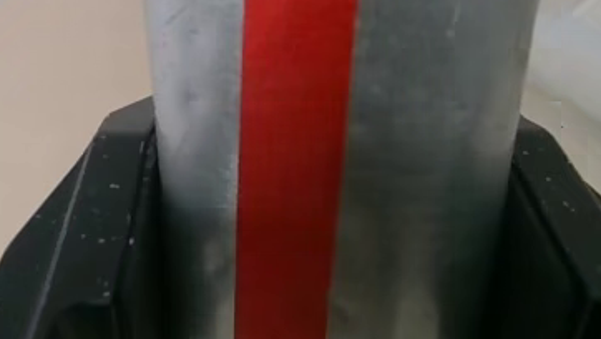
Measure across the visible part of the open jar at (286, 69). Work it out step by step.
Actual size ≈ 3.6 cm
Edge pixels: (153, 69), (523, 69)
Size in the image = 523 - 153 = 370 px
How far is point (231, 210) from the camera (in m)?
0.06
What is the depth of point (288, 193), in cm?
6.1
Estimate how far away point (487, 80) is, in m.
0.06
